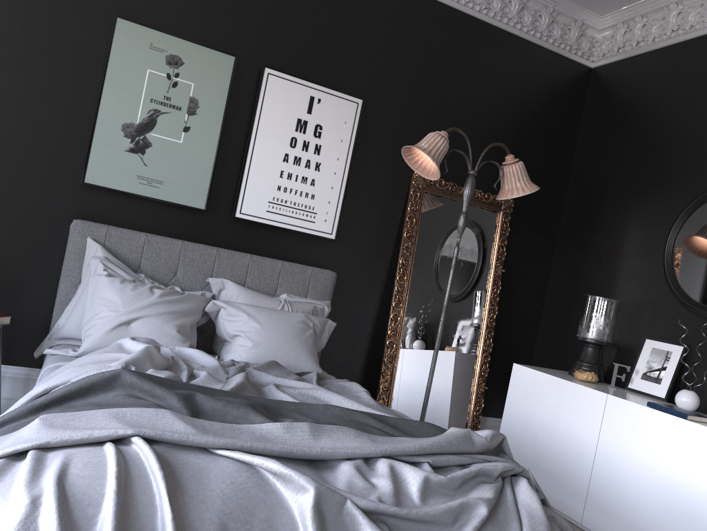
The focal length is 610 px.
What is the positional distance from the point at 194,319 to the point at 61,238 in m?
1.05

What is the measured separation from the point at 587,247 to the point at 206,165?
3149 millimetres

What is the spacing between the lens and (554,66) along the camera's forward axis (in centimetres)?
528

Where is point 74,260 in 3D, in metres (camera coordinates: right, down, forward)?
(-1.71, -0.11, 3.74)

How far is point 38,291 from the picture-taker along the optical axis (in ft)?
12.5

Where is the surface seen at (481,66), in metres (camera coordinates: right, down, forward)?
(1.04, -1.72, 4.98)

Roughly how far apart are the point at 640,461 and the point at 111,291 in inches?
125

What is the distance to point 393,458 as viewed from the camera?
222 cm

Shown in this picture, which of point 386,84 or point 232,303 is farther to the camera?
point 386,84

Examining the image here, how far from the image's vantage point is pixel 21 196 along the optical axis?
3.74 m

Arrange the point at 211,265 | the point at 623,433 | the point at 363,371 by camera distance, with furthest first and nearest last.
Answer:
the point at 363,371 > the point at 211,265 > the point at 623,433

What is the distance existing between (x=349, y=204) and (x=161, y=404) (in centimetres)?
277

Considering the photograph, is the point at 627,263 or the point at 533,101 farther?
the point at 533,101

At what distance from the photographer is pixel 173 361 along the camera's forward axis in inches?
110

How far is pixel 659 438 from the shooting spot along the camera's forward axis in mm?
3477

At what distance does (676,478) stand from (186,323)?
286 cm

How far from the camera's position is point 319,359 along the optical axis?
4474 millimetres

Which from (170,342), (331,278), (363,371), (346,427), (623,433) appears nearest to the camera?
(346,427)

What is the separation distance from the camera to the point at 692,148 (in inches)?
173

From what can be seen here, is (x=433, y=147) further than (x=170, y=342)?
Yes

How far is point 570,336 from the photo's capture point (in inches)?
201

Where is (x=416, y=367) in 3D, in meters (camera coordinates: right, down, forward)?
(0.49, 0.70, 4.79)

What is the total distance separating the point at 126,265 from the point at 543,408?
2.99 m
